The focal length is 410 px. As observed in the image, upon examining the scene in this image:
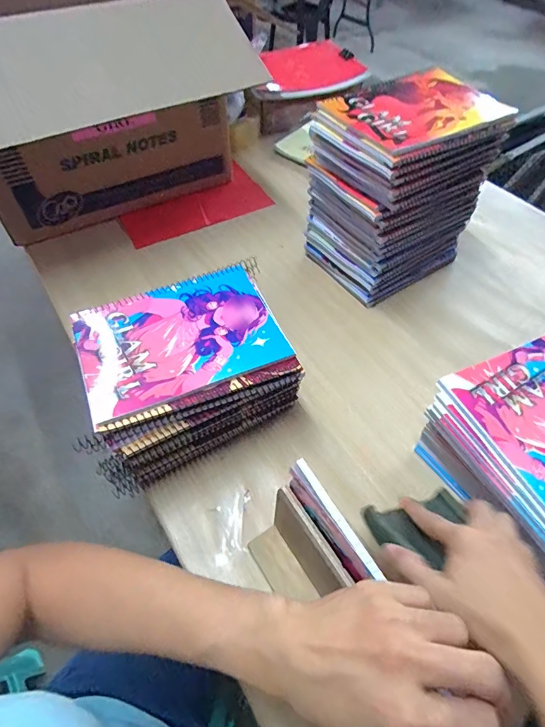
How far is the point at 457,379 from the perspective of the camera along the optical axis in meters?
0.42

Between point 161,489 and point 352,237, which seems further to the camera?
point 352,237

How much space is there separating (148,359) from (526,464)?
1.195 ft

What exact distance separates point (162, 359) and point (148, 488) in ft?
0.49

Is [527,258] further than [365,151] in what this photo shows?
Yes

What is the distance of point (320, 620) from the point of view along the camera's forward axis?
9.40 inches

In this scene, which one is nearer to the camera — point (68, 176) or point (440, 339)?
point (440, 339)

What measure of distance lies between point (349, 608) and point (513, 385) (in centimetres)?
29.5

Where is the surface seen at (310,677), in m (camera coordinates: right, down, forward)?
(0.021, 0.172, 0.223)

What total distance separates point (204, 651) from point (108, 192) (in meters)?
0.73

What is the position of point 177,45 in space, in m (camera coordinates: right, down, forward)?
(-0.159, -0.529, 0.678)

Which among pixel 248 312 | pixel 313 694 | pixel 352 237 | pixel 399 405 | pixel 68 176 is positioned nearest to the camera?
pixel 313 694

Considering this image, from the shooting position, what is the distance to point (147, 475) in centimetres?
44.3

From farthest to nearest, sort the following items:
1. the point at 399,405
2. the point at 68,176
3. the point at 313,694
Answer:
the point at 68,176, the point at 399,405, the point at 313,694

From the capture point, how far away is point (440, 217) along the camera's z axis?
587 millimetres

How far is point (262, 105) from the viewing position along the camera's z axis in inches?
37.04

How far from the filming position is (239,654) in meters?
0.25

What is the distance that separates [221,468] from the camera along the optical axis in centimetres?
46.4

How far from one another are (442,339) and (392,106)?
31.8 cm

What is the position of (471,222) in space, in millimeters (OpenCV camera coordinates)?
(376, -265, 768)

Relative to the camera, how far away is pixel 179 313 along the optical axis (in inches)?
17.37

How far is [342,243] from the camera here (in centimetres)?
61.6

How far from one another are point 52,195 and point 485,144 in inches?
25.74
